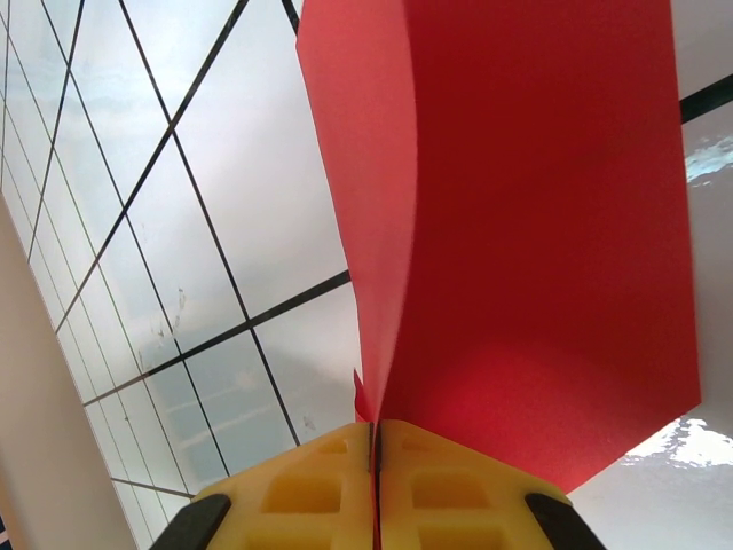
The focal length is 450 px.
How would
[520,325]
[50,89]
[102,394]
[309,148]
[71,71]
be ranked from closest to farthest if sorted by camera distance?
[520,325] < [309,148] < [71,71] < [50,89] < [102,394]

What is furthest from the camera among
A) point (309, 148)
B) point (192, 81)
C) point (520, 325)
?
point (192, 81)

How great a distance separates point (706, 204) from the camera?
0.262ft

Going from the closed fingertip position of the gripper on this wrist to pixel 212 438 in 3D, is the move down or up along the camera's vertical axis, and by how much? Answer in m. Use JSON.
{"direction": "down", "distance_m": 0.065}

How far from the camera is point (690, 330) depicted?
86 mm

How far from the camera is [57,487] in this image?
57.0 centimetres

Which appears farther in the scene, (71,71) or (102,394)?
(102,394)

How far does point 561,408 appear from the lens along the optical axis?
106 millimetres

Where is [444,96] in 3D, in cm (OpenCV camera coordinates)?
(1.8, -4.2, 10.4)

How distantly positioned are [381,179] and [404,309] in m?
0.037

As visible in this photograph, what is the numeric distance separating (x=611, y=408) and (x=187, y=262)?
20.8cm

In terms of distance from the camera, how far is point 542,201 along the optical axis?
0.096 meters

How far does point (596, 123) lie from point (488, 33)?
0.096 ft

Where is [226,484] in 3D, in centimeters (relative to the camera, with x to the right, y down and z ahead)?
(-2.1, 3.0, 6.6)

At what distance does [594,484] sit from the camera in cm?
10.9

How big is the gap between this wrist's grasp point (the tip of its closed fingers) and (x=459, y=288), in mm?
45

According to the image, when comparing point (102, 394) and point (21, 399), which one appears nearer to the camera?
point (102, 394)

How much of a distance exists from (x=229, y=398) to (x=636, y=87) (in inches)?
9.06

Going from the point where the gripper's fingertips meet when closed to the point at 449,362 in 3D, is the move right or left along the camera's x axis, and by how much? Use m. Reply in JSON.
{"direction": "right", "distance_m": 0.020}

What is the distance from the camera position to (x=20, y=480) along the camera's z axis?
0.552 m

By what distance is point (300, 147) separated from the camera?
0.498 feet

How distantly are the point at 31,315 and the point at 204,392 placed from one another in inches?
18.86

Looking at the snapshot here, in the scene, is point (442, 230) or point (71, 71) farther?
point (71, 71)

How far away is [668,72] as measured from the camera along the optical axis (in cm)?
7.8

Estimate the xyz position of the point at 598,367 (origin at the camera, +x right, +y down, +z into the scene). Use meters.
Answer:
(0.051, 0.019, 0.098)

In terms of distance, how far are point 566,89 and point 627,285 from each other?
4.1cm

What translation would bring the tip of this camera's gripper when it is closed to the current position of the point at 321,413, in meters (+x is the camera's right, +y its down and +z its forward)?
(-0.021, 0.020, 0.093)
